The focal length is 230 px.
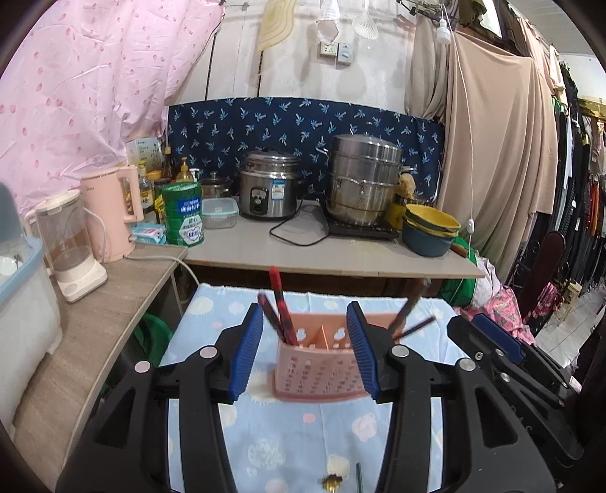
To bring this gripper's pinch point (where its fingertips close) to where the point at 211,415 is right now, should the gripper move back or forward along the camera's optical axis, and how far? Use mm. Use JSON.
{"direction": "back", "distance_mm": 82}

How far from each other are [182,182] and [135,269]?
12.35 inches

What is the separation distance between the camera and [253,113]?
959 mm

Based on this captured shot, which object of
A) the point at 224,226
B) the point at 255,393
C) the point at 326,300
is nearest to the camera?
the point at 255,393

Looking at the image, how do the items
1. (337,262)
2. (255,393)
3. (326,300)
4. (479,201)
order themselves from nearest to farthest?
(255,393) → (326,300) → (337,262) → (479,201)

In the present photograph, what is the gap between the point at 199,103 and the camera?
0.911 m

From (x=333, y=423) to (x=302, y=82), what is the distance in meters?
1.322

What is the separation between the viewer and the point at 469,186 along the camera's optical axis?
0.961 m

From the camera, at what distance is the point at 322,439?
0.249 m

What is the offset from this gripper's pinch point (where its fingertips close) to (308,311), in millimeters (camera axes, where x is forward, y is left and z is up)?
(378, -11, -112)

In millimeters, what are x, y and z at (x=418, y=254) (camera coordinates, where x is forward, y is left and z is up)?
(802, -433, -31)

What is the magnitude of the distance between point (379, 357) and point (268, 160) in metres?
0.835

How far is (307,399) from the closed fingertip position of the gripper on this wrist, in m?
0.272

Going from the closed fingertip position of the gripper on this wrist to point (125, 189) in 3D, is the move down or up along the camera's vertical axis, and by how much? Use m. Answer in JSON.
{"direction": "up", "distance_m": 0.187}

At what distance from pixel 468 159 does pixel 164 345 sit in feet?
4.985

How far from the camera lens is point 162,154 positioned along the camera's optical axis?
3.253 feet

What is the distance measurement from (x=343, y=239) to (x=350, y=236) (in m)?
0.043

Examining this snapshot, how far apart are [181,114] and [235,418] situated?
4.098ft

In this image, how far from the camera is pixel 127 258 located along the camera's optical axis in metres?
0.510

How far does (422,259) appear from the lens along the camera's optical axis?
30.24 inches

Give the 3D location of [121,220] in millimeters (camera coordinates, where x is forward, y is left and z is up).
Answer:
(483, 492, 67)

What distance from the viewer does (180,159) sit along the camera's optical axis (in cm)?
87.2

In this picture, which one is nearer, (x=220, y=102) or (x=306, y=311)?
(x=306, y=311)

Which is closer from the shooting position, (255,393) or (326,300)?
(255,393)

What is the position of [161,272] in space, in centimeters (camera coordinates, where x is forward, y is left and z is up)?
(48.7, 34.4, -6.5)

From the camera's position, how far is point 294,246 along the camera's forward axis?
749 millimetres
